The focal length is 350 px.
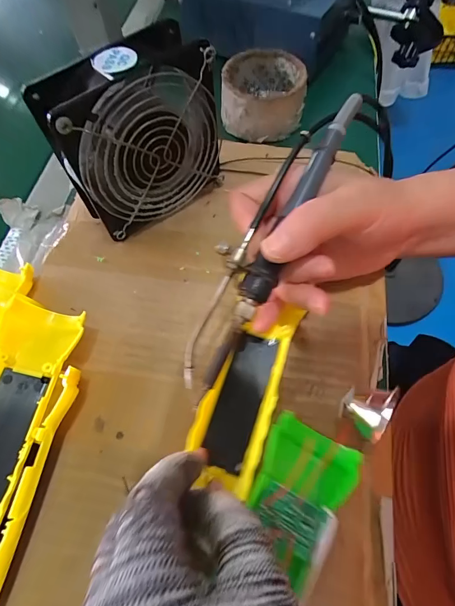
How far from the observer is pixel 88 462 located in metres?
0.22

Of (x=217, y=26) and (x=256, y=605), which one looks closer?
(x=256, y=605)

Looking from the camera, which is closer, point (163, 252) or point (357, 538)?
point (357, 538)

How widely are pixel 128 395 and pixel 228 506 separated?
110 millimetres

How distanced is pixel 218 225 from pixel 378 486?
0.23 meters

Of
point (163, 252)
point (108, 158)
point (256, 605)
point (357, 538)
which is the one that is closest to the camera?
point (256, 605)

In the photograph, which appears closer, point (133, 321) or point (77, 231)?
point (133, 321)

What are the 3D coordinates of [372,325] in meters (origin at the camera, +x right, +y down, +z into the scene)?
(0.112, 0.017, 0.267)

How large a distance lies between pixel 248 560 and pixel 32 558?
0.15 metres

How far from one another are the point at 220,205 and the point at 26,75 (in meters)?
0.34

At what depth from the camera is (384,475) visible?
22.4 cm

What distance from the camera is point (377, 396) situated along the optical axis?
216mm

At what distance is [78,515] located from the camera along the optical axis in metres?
0.21

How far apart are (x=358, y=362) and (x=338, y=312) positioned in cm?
4.0

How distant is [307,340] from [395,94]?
1350 mm

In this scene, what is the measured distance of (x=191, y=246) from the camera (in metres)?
0.30

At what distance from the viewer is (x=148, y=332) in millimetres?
264

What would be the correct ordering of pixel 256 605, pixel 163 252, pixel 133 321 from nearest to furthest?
pixel 256 605 < pixel 133 321 < pixel 163 252

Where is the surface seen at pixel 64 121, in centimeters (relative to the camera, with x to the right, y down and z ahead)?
(-9.5, -10.6, 20.2)

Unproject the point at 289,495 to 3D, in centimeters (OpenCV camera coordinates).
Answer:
(3.4, 10.5, 18.9)

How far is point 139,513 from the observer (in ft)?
0.45

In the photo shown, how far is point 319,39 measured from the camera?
370mm

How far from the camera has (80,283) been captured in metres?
0.29
